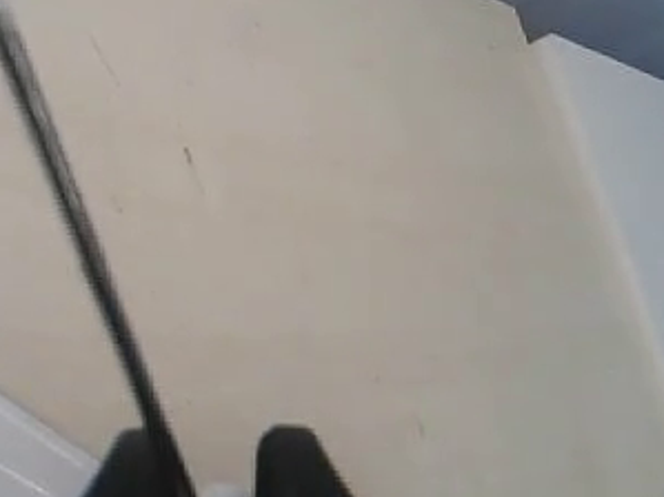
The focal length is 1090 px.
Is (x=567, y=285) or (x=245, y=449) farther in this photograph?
(x=567, y=285)

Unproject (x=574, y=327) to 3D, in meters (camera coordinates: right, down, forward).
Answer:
(0.161, 0.053, 0.765)

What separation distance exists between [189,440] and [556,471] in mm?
302

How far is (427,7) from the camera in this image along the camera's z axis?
79.2cm

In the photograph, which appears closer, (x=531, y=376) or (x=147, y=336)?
(x=147, y=336)

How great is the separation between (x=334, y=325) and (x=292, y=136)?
0.352ft

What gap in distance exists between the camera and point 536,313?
2.384ft

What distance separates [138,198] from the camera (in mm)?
463

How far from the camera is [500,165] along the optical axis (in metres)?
0.778

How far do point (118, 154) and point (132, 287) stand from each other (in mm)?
63

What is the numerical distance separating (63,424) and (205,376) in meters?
0.083

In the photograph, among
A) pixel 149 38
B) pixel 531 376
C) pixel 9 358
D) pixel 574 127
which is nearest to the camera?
pixel 9 358

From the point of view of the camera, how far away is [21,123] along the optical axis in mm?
424

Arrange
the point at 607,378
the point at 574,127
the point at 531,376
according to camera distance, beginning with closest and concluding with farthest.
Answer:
the point at 531,376, the point at 607,378, the point at 574,127

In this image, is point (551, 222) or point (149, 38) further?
point (551, 222)

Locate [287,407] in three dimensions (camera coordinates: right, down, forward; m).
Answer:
(-0.020, 0.070, 0.489)

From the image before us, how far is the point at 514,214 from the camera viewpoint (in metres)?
0.765

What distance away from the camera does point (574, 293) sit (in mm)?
787

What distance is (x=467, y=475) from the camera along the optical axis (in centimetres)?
58.4

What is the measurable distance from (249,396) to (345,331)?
90 millimetres

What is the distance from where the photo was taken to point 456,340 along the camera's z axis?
633 mm

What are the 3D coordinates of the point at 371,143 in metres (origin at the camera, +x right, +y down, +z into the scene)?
(0.023, -0.062, 0.645)

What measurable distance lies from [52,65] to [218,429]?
168mm
